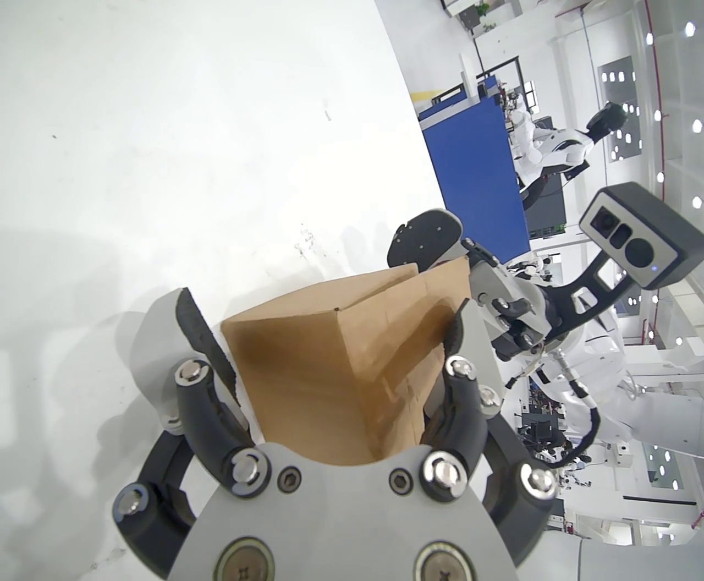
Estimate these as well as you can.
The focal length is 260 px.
Need depth of the carton near <330, 373> from the camera. Report lengths in cm. A rough figure will do. Leave out the unit.

10

The surface at <478, 389> closer than the surface at <395, 305>? (Y/N)

Y

Any idea how far the carton near <330, 373> is from the surface at <127, 78>, in cm? A rough figure will do. Leave out the unit.

16

how far away is the surface at <208, 368> from the camera in this shot
Report lengths in cm. A rough figure will do. Leave out the unit.

8

At what distance from the camera does the surface at <224, 108> appear, in cm? A rough figure will do. Leave out the unit.

16

The surface at <627, 256> vs the surface at <127, 78>: how much deeper into the scene is the first, in cm? A rough figure will do. Leave out the unit.

4

I want to know how far the surface at <395, 305> is from the surface at <208, 368>. Report lengths in cm. A rough figure will do. Leave out the unit.

7

Work out how far the surface at <60, 256> is from the camera's viewpoint. Report lengths in cm. A rough figure will do. Leave out the unit.

9

